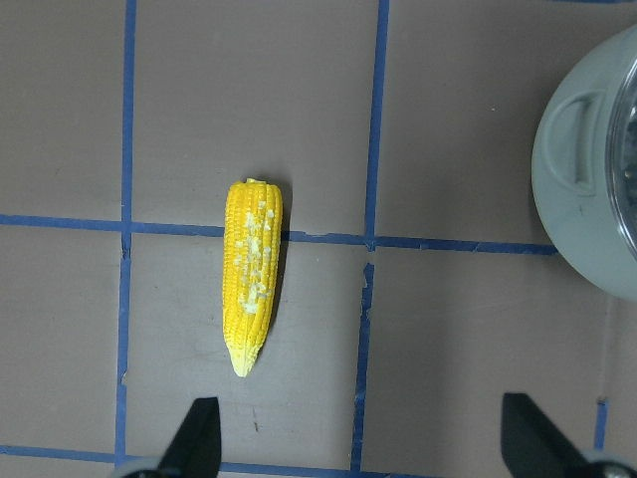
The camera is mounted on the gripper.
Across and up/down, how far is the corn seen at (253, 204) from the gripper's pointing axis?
left: 7.3 cm, up: 6.1 cm
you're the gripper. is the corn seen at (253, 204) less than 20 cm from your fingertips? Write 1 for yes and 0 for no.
0
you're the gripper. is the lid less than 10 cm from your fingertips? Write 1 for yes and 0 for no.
0
